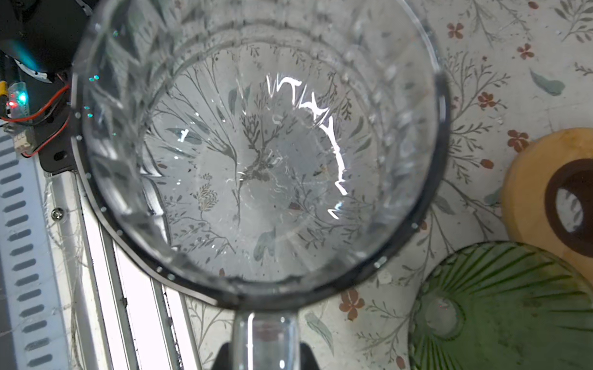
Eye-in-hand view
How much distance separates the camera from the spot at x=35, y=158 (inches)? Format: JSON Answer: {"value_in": 10}
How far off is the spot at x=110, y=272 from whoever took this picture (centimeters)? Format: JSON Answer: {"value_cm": 24}
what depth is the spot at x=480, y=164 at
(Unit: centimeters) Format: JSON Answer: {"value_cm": 26}
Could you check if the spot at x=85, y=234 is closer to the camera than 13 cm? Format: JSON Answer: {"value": false}
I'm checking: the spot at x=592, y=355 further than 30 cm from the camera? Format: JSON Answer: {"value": false}
